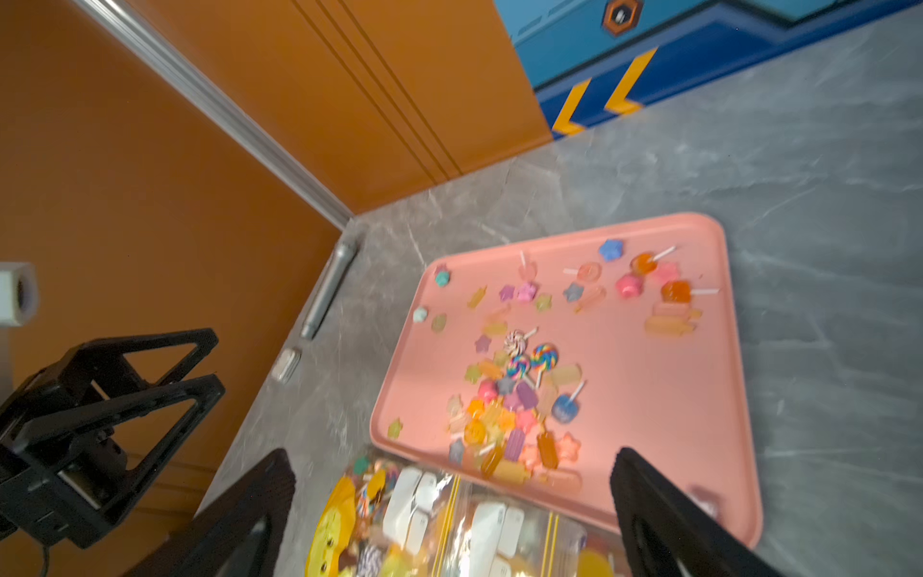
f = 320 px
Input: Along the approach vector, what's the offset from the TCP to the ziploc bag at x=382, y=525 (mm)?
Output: 121 mm
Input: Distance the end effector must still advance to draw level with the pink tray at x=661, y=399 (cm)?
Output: 13.3 cm
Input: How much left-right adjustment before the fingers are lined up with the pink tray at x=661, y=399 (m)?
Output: 0.169 m right
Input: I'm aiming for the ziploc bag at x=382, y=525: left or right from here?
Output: left
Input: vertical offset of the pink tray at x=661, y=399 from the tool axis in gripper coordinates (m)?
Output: 0.109 m down
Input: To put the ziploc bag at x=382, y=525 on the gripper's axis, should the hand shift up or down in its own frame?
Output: down
